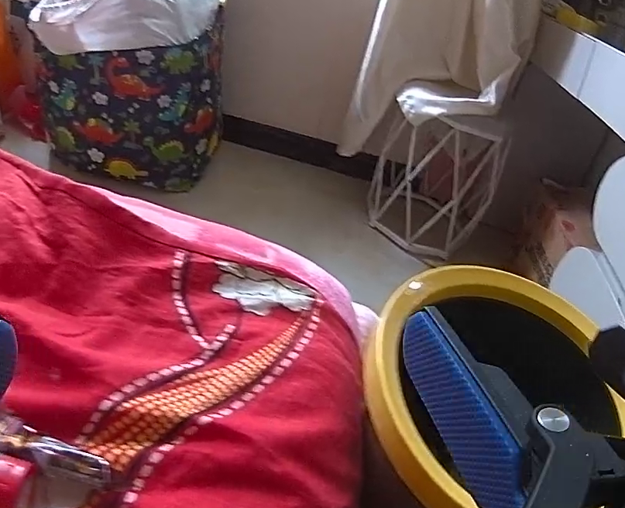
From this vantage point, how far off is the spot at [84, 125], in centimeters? 110.3 cm
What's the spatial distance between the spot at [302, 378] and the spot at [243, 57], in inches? 51.6 in
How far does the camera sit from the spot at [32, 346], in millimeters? 245 mm
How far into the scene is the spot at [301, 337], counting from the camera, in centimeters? 33.6 cm
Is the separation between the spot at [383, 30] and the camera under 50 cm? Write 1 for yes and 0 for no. 0
